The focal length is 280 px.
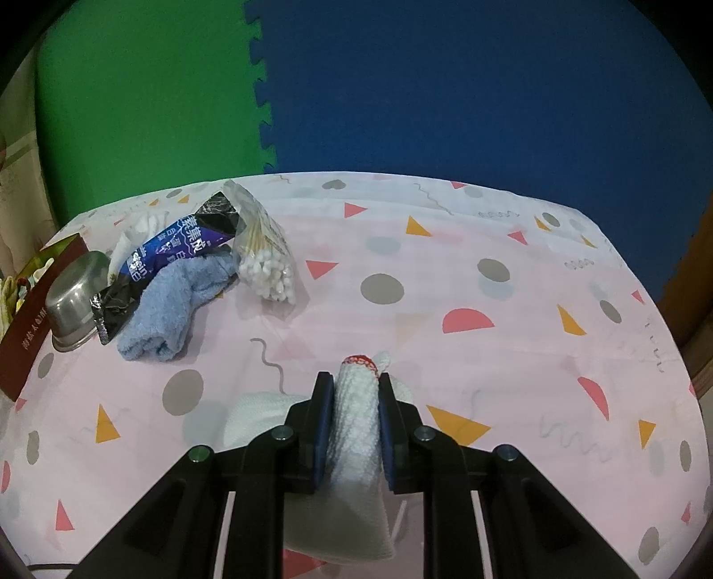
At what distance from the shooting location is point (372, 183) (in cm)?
33.6

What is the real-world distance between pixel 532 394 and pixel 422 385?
0.071 meters

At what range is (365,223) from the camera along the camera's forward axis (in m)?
0.266

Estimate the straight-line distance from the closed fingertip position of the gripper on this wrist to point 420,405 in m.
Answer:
0.038

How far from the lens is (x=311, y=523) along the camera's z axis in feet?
0.214

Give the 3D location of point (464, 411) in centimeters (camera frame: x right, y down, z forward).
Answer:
(6.0, 5.6, 13.0)

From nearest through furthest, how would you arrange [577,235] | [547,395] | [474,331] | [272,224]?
[547,395], [474,331], [272,224], [577,235]

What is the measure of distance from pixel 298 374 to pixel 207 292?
0.326 ft

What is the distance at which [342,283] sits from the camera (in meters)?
0.203

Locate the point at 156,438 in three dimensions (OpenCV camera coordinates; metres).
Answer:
(-0.112, 0.075, 0.113)

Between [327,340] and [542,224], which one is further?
[542,224]

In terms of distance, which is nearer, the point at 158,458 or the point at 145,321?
the point at 158,458

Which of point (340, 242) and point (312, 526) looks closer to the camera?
point (312, 526)

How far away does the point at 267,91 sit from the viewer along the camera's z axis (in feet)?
0.979

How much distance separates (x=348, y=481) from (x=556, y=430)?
12.6cm

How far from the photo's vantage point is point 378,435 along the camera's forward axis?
8.9 cm

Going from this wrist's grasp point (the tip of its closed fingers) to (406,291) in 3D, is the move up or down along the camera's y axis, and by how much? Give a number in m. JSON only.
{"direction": "up", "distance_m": 0.048}

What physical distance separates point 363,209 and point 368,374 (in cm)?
22.4

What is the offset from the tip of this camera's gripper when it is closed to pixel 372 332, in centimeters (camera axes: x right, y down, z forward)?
(1.1, -2.1, 4.1)

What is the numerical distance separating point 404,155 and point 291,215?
19.8cm

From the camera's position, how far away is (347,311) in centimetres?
18.2

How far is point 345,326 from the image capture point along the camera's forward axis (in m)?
0.174

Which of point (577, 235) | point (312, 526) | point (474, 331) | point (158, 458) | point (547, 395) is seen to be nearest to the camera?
point (312, 526)

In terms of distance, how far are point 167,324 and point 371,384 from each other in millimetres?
124

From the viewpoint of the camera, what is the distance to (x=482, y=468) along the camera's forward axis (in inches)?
2.53

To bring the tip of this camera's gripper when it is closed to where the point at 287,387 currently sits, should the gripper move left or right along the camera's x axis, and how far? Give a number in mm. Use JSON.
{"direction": "left", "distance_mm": 36}

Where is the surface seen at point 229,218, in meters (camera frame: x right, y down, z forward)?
(-0.093, -0.068, 0.185)
